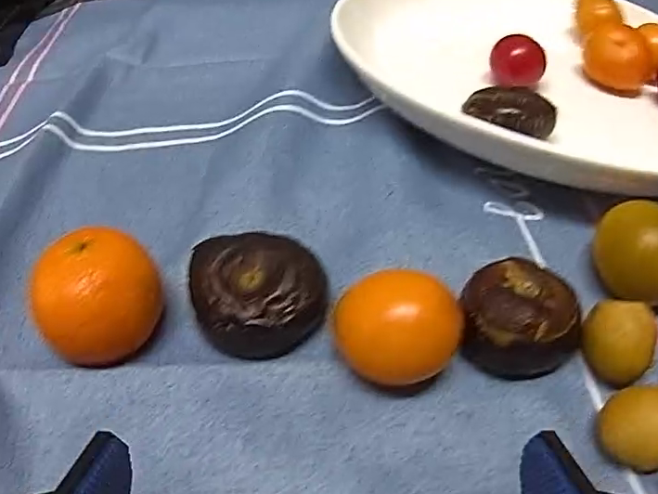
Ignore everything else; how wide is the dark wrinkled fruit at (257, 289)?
Looks like 1.7 in.
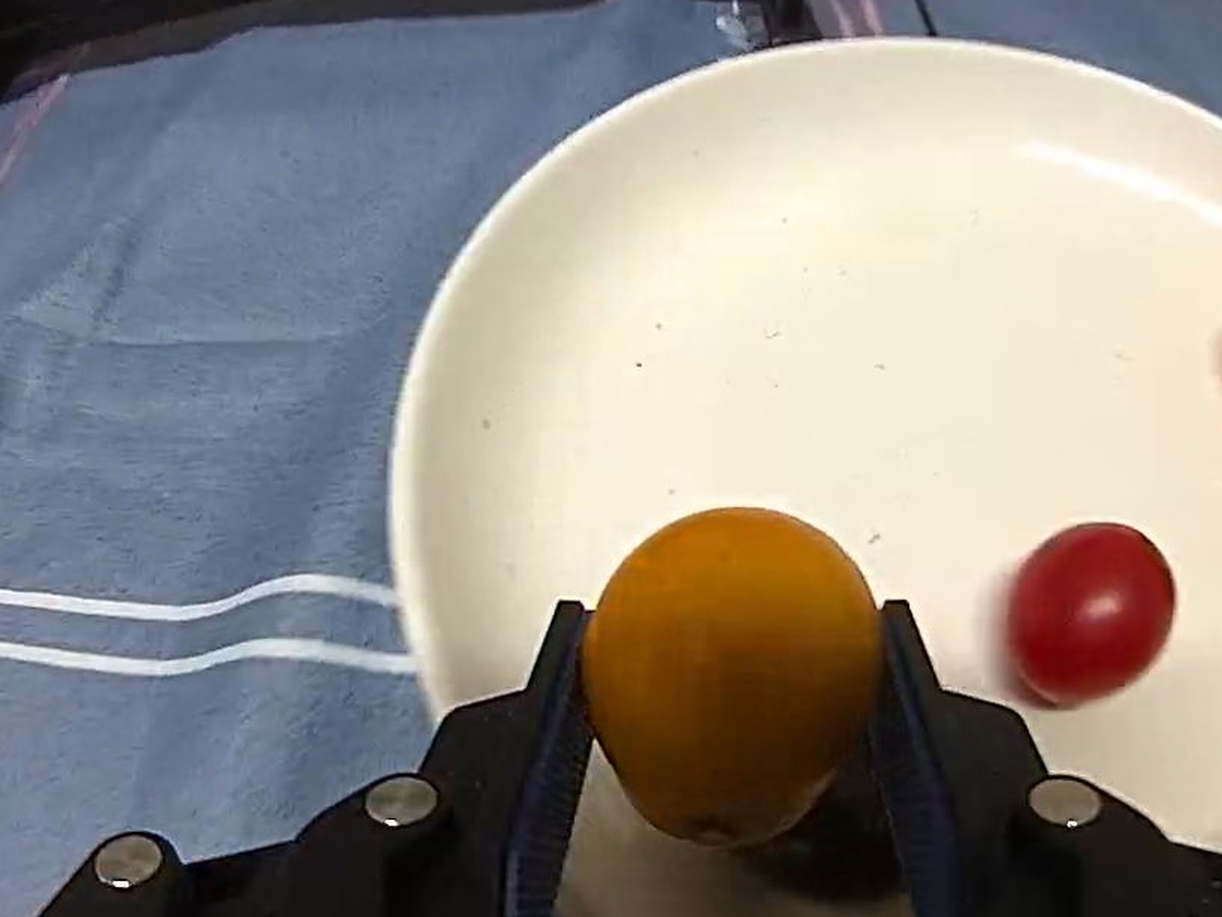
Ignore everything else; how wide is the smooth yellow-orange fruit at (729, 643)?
Looks like 1.3 in.
